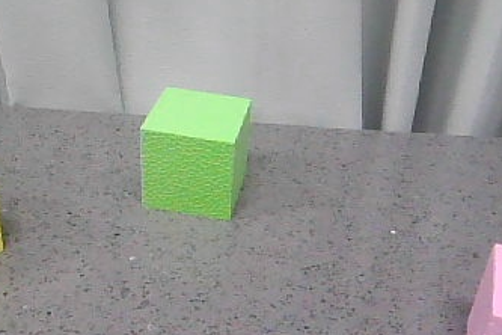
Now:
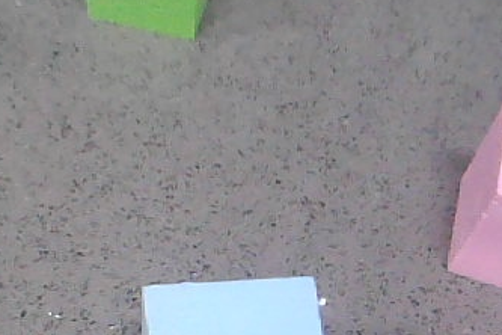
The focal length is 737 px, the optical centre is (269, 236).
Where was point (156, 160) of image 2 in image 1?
[200, 313]
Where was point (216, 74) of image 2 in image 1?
[249, 245]
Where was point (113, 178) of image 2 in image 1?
[165, 328]
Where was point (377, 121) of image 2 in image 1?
[389, 277]
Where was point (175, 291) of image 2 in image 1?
out of view
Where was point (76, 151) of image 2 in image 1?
[133, 308]
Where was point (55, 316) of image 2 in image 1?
out of view
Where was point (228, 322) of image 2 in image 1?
out of view
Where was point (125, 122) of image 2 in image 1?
[174, 284]
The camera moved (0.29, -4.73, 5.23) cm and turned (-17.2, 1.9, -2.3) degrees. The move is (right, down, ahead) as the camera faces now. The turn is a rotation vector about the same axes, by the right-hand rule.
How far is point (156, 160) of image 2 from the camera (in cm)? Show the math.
Match in image 1: (200, 313)
Lens distortion: small
Corrected for the turn = (200, 313) rotated by (17.2, -1.9, 2.3) degrees = (175, 86)
Disparity in y = 86 − 160 = -74 px
Pixels from centre = 86 − 236 = -150 px
Depth = (focal length × move down − pixels from centre × move ahead) / disparity = (737 × (-4.73) − (-150) × 5.23) / (-74) = (-3486.01 − (-784.5)) / (-74) = -2701.51 / (-74) = 36.5 cm
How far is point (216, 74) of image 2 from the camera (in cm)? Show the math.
Match in image 1: (249, 245)
Lens distortion: small
Corrected for the turn = (249, 245) rotated by (17.2, -1.9, 2.3) degrees = (227, 16)
Disparity in y = 16 − 74 = -58 px
Pixels from centre = 16 − 236 = -220 px
Depth = (focal length × move down − pixels from centre × move ahead) / disparity = (737 × (-4.73) − (-220) × 5.23) / (-58) = (-3486.01 − (-1150.6)) / (-58) = -2335.41 / (-58) = 40.3 cm
